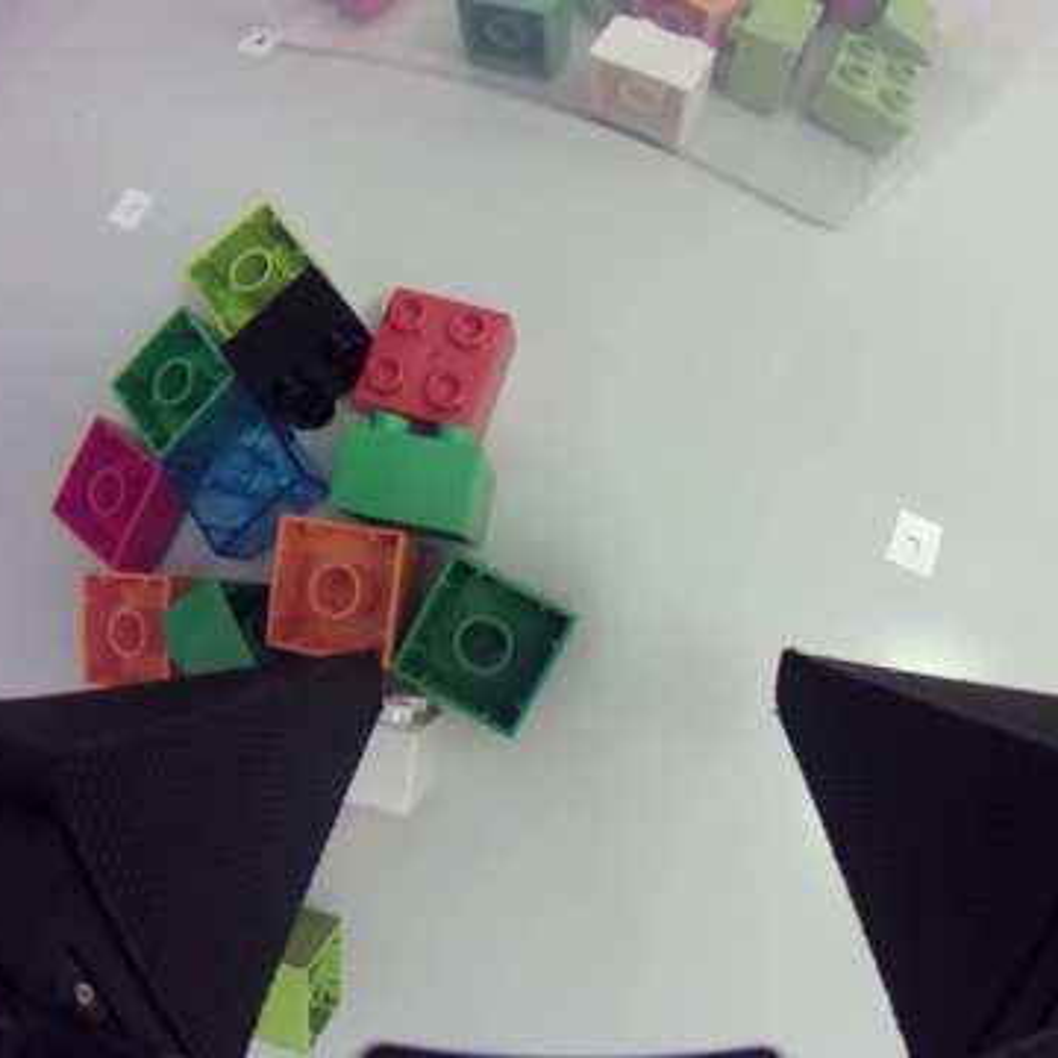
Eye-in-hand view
Let me know the depth of the dark green brick at (486, 639).
Answer:
Maybe 14.9 centimeters.
Let me know the depth of the white brick at (389, 771).
Answer:
Maybe 13.0 centimeters.
Let me know the depth of the orange brick at (336, 583).
Answer:
Maybe 15.0 centimeters.
